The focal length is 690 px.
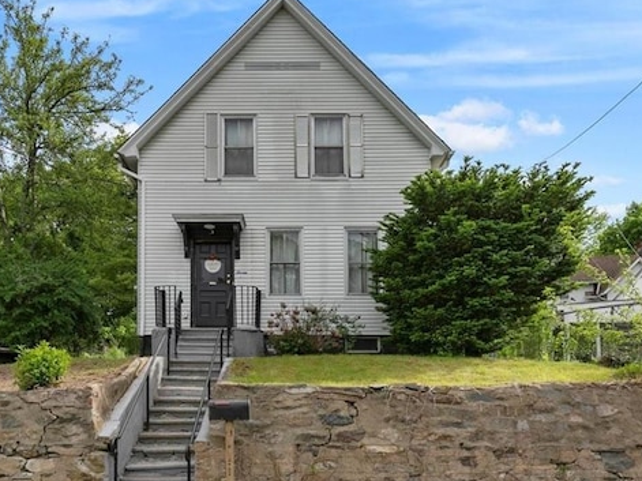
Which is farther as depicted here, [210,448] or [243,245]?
[243,245]

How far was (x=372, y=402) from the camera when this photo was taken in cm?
830

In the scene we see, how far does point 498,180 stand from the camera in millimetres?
13073

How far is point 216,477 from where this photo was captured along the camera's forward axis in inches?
313

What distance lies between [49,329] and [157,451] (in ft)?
16.2

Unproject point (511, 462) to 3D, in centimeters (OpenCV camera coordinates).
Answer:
(229, 267, 831)

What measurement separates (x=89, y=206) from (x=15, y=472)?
11784 mm

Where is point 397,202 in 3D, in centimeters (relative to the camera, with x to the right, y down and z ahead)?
(173, -87, 1574)

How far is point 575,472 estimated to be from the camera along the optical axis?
27.4ft

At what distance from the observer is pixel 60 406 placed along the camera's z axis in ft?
26.6

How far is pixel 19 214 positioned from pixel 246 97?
7.97 m

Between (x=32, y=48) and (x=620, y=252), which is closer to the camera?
(x=620, y=252)

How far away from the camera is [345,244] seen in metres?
15.7

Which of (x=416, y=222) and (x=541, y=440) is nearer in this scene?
(x=541, y=440)

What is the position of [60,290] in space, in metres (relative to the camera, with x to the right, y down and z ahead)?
(-5.01, 0.97, 12.98)

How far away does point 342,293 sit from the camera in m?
15.5

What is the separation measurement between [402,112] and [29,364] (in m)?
10.1

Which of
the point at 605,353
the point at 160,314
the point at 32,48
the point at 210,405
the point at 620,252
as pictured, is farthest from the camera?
the point at 32,48

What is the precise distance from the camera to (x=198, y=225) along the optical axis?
15116 mm

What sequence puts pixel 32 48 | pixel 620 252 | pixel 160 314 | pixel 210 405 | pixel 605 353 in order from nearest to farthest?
pixel 210 405 < pixel 620 252 < pixel 605 353 < pixel 160 314 < pixel 32 48

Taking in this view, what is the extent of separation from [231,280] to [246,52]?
526 cm

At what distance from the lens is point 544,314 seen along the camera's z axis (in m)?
13.3

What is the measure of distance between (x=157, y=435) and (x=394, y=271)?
5.97 metres
